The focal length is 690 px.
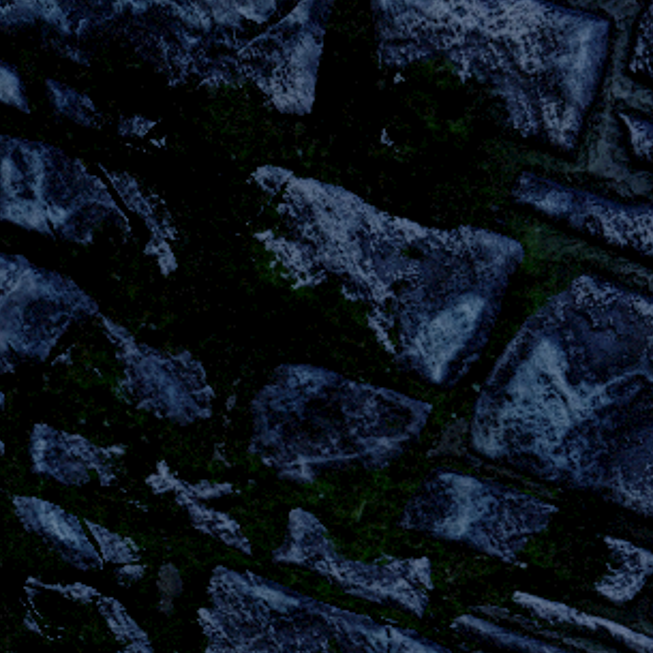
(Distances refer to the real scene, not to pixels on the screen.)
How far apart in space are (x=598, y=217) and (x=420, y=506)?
1217 mm

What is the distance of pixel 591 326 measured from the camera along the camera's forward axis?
2.04m

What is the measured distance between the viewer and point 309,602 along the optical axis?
2.84m

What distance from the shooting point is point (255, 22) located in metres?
1.96

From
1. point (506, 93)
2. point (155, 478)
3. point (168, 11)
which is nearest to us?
point (506, 93)

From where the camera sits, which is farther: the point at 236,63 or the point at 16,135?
the point at 16,135

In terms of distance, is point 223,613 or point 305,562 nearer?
point 305,562

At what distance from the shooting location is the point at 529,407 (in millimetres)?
2205

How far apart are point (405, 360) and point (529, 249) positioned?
0.55 metres

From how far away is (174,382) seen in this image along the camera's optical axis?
2560 millimetres

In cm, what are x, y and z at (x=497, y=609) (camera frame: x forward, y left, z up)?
(259, -67, -110)

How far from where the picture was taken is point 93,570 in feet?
10.2

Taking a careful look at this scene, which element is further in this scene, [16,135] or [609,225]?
[16,135]

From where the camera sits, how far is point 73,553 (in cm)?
309

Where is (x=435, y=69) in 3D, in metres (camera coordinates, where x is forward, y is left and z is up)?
(1.87, -0.31, 0.71)

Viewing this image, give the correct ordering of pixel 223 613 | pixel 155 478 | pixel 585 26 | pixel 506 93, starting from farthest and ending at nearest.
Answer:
1. pixel 223 613
2. pixel 155 478
3. pixel 506 93
4. pixel 585 26

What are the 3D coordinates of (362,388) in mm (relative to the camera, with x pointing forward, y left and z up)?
(2353, -137, -215)

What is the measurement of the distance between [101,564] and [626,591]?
7.10ft

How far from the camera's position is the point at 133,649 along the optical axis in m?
3.26

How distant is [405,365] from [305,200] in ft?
2.06

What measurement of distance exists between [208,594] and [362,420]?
1168mm

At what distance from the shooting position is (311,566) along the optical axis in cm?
275

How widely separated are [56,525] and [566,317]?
229cm
